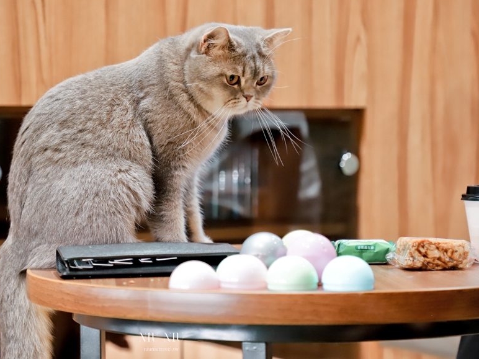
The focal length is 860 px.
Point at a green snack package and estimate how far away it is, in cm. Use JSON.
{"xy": [365, 249], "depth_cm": 115.7}
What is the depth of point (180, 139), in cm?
133.6
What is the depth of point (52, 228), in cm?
122.0
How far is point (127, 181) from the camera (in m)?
1.254
